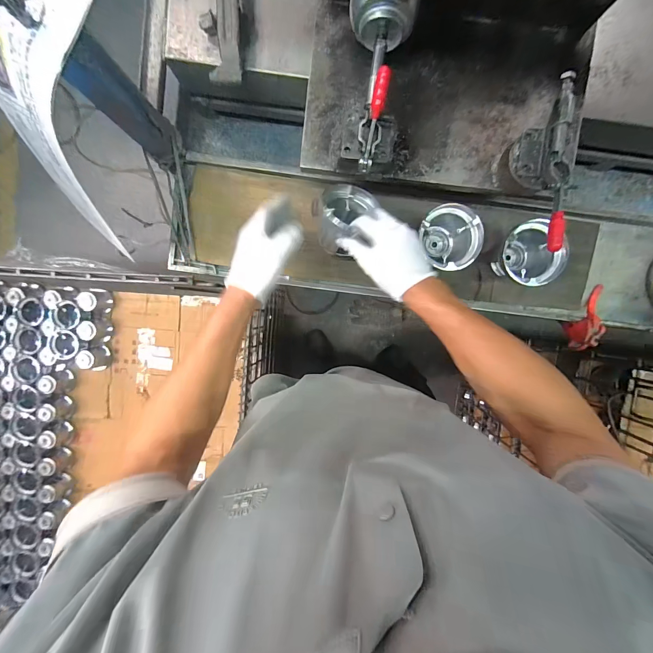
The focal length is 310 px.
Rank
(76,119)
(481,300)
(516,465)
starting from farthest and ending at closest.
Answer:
(76,119), (481,300), (516,465)

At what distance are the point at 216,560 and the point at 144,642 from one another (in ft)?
0.13

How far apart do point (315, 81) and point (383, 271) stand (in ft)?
0.82

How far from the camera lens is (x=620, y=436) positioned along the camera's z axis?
1.979ft

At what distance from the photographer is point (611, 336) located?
2.106ft

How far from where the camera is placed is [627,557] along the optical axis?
17.1 cm

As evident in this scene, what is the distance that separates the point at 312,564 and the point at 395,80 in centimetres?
49.9

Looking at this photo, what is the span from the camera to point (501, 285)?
0.54 metres

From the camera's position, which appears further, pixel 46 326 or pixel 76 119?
pixel 76 119

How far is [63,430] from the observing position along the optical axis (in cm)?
109.7

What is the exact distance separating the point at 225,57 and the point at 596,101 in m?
0.53

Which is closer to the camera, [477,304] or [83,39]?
[83,39]

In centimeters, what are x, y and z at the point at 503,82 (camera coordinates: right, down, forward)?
(22.4, -31.0, 39.9)

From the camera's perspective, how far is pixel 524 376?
13.23 inches

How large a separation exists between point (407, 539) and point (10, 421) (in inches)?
54.68

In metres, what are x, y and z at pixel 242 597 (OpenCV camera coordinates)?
(-0.042, 0.134, 0.156)

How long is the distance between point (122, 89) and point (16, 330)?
1.04 metres

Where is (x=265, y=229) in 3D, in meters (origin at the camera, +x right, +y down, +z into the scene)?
(-0.077, -0.122, 0.396)

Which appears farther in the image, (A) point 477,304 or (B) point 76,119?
(B) point 76,119

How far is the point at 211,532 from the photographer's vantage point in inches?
7.36

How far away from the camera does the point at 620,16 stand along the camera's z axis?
440 mm

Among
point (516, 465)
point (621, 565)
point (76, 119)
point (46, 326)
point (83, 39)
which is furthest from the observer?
point (76, 119)

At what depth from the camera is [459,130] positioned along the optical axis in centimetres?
40.0
